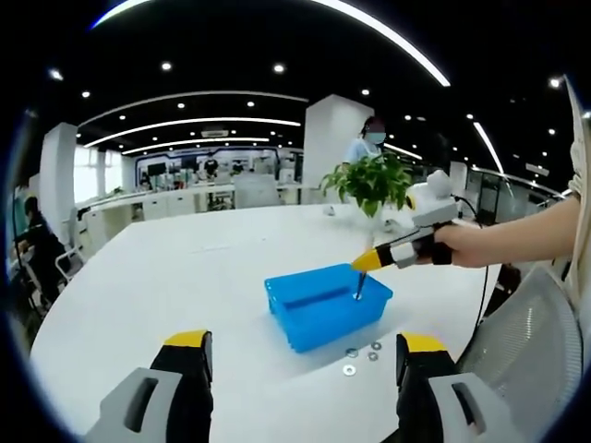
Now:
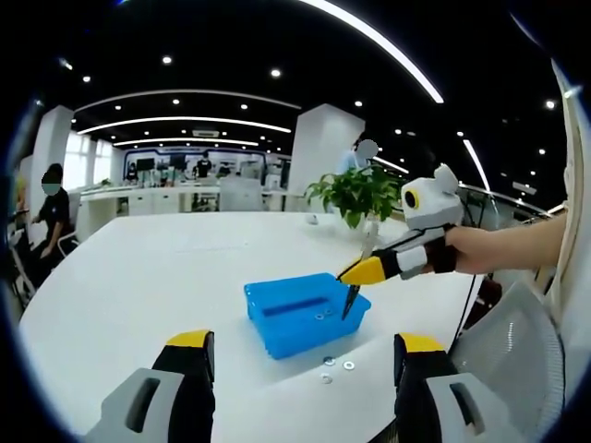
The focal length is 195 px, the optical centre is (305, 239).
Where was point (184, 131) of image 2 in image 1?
[192, 133]
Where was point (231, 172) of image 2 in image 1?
[244, 169]
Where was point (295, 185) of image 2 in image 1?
[309, 178]
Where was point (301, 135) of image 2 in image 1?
[311, 127]
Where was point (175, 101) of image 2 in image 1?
[180, 105]
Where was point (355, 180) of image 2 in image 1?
[369, 168]
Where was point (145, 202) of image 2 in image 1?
[160, 206]
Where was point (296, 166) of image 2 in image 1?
[309, 159]
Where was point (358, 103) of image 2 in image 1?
[365, 92]
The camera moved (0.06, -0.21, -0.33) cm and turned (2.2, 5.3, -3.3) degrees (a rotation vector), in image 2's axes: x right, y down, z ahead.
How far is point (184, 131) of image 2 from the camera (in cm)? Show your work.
Same point in image 1: (192, 133)
Lens distortion: too large to triangulate
Estimated depth: about 393.0 cm
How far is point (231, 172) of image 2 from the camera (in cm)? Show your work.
Same point in image 1: (244, 169)
Lens distortion: too large to triangulate
Estimated depth: about 465.2 cm
